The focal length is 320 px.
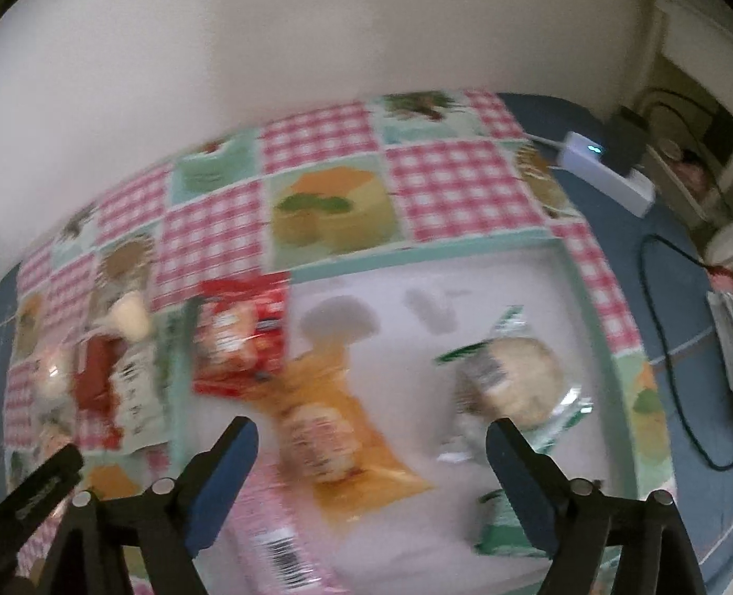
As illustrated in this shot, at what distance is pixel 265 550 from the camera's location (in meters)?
0.13

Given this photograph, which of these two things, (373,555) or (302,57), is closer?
(373,555)

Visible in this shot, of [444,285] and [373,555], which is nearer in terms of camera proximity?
[373,555]

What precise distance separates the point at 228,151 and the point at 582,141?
397 millimetres

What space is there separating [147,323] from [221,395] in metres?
0.10

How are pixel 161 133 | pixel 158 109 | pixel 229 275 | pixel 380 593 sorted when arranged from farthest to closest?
pixel 161 133 > pixel 158 109 > pixel 229 275 > pixel 380 593

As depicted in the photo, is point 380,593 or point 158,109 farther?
point 158,109

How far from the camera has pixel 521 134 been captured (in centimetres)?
30.8

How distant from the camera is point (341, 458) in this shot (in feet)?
0.46

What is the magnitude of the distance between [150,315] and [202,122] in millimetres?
255

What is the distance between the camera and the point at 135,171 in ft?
1.15

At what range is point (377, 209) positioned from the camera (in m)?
0.27

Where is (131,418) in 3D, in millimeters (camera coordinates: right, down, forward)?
(-188, 90, 193)

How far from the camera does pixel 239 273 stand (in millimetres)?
260

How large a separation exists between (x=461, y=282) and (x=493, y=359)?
3.40 inches

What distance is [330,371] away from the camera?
167mm

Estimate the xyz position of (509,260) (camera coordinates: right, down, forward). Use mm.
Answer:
(109, -30, 229)

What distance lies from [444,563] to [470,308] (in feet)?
0.57

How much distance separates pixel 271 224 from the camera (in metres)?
0.28

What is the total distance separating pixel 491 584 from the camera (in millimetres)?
131

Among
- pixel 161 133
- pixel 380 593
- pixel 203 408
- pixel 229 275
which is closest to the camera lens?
pixel 380 593

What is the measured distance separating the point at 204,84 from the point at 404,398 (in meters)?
0.41

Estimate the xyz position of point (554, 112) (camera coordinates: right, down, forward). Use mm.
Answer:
(259, -269, 342)
